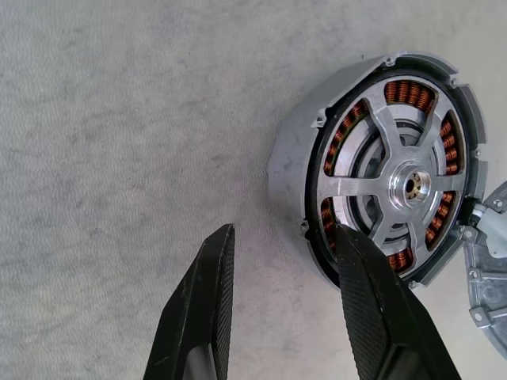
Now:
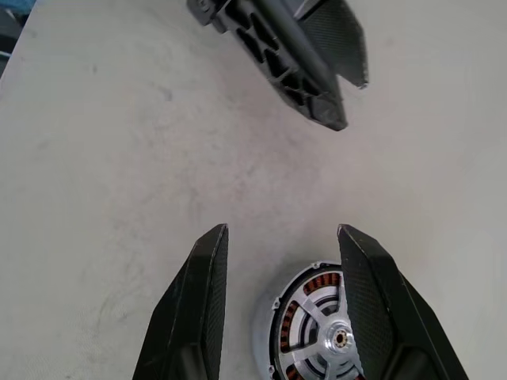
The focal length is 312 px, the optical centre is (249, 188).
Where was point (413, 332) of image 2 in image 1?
on the gripper
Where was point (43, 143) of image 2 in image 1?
out of view
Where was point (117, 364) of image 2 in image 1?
[60, 64]
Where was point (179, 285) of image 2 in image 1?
on the gripper
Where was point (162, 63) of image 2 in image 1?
out of view
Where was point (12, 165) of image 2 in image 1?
out of view
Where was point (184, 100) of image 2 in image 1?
out of view
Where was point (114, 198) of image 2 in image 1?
out of view
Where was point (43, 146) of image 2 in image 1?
out of view
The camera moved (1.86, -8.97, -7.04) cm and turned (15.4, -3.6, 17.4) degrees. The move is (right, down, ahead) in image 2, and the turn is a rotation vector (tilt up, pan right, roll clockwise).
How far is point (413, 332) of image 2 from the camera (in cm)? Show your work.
Match in image 1: it moves with the camera, so can't triangulate
Depth by eye ≈ 6.2 cm
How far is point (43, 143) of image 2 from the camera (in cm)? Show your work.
Match in image 1: out of view, so can't triangulate
Depth by eye ≈ 17.8 cm
